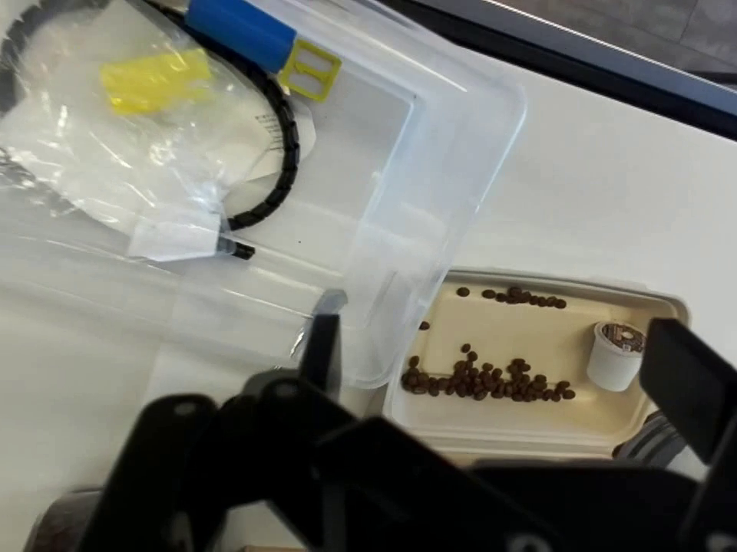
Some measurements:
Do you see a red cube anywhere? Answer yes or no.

No.

Point to a white container.

(611,366)

Guess how far the point at (647,87) is from the lens.

492 mm.

What depth would a depth sensor at the camera report for the takeaway pack at (511,425)?

519 mm.

